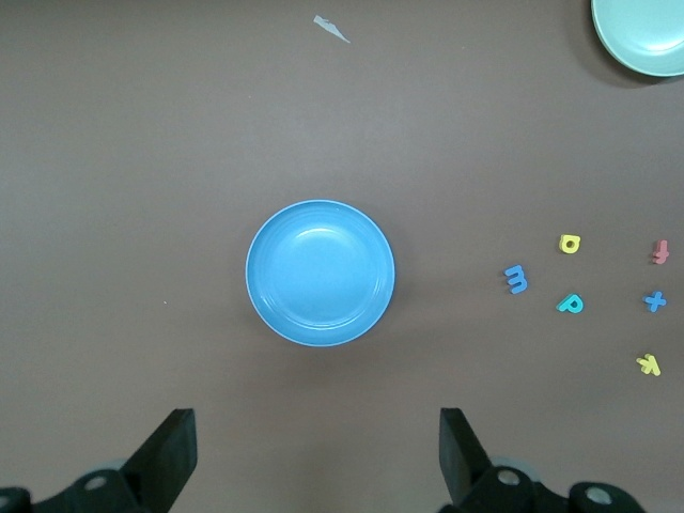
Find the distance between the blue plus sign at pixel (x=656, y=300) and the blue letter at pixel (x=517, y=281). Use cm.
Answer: roughly 19.9 cm
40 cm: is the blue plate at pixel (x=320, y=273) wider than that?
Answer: no
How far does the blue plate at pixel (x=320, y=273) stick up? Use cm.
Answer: roughly 2.0 cm
